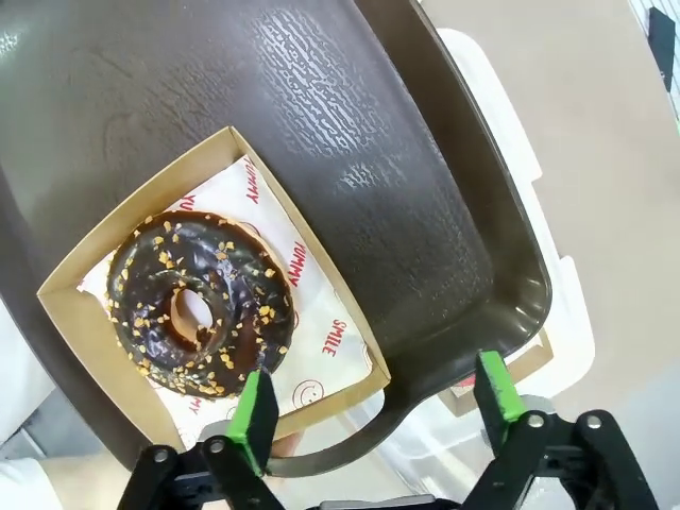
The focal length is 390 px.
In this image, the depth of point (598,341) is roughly forty-three centimetres.
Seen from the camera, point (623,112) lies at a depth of thirty-four centimetres.
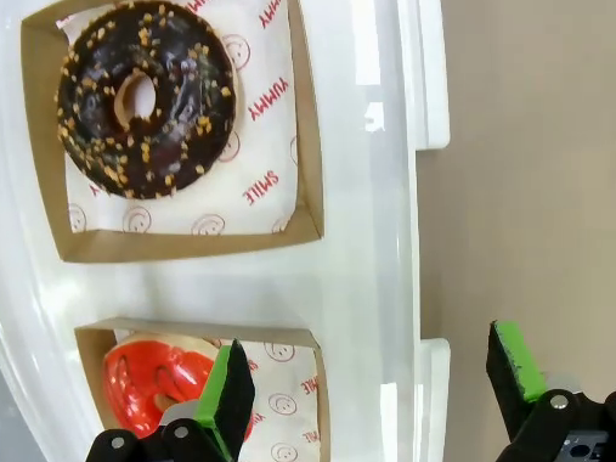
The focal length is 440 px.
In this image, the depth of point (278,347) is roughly twenty-four centimetres.
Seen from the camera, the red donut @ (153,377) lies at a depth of twenty-two centimetres.
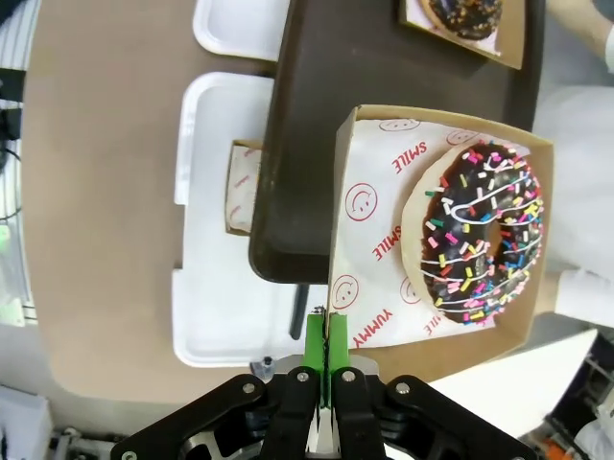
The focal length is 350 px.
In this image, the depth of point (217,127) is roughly forty-four centimetres.
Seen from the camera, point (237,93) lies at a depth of forty-three centimetres.
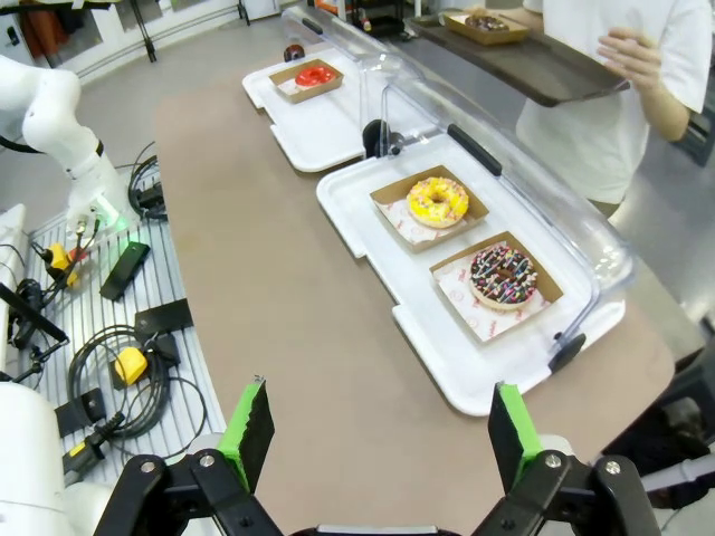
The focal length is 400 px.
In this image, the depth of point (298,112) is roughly eighty-three centimetres.
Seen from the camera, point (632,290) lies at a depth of one hundred fifty-three centimetres.
